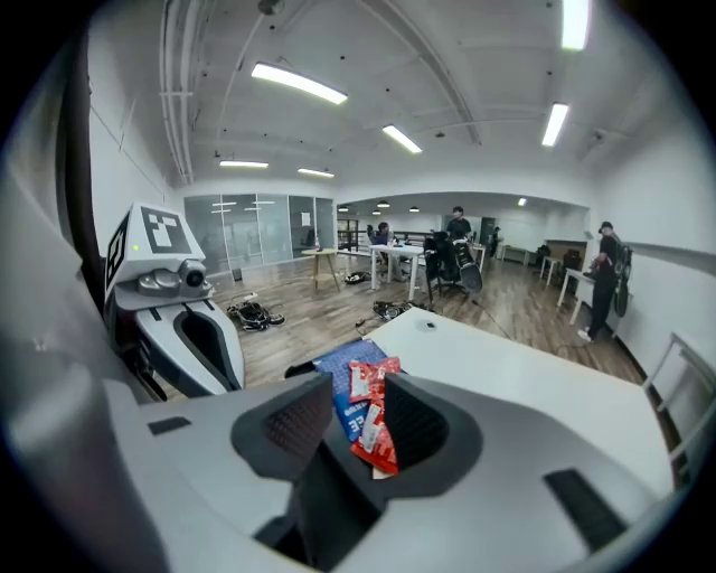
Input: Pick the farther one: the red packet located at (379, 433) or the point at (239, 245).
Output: the point at (239, 245)
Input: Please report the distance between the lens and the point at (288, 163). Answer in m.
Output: 4.30m
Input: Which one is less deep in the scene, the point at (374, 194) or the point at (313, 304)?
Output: the point at (313, 304)
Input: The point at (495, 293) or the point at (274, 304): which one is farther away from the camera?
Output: the point at (495, 293)
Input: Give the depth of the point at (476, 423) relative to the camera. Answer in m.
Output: 0.05m
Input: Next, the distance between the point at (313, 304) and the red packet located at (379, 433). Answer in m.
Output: 2.26m
